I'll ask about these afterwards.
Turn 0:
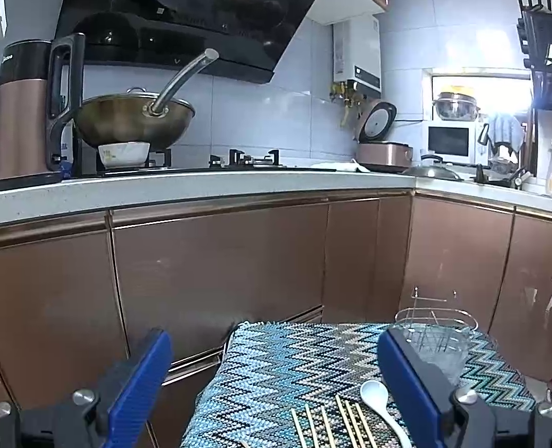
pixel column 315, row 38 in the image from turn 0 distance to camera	152 centimetres
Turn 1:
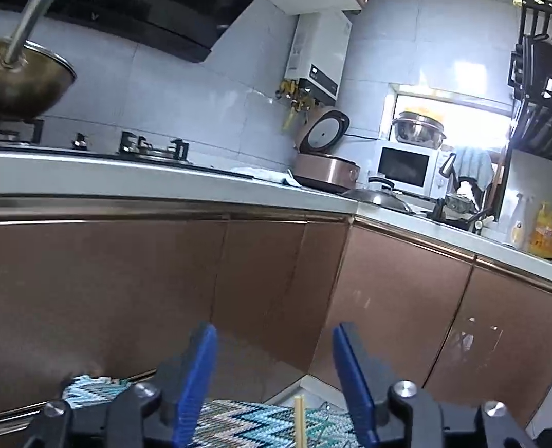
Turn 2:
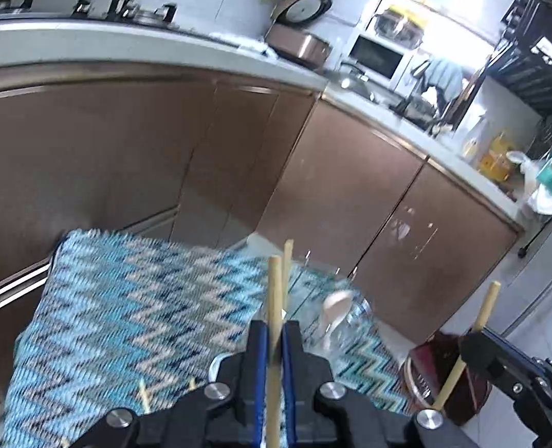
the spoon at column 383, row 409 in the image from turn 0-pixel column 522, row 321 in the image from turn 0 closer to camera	the spoon at column 383, row 409 in the image from turn 0
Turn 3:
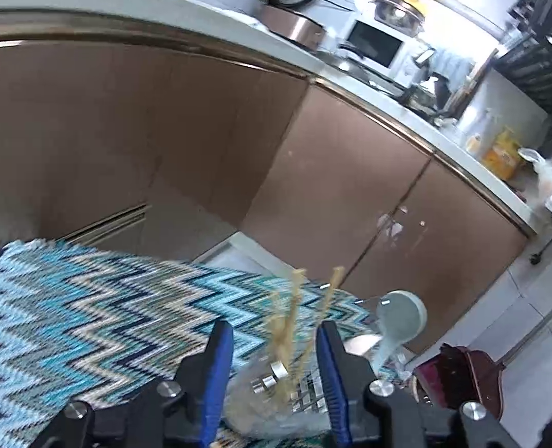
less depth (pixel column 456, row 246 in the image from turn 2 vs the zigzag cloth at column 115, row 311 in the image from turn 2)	the zigzag cloth at column 115, row 311 in the image from turn 2
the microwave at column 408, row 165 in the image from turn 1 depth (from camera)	147 centimetres
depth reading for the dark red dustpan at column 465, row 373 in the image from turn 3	68 centimetres
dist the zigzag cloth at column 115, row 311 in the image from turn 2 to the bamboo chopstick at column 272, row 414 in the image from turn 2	37 centimetres
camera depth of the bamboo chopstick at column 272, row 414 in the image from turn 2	11 centimetres
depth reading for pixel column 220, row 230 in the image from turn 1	60 centimetres
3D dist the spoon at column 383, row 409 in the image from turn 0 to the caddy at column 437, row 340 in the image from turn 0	14 centimetres
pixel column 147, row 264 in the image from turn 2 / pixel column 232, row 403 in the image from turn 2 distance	46 centimetres
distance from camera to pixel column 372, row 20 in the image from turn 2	138 centimetres
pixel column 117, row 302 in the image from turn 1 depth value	44 centimetres
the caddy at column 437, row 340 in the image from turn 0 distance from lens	43 centimetres
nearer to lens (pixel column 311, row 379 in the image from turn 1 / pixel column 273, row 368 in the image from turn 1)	pixel column 273, row 368 in the image from turn 1
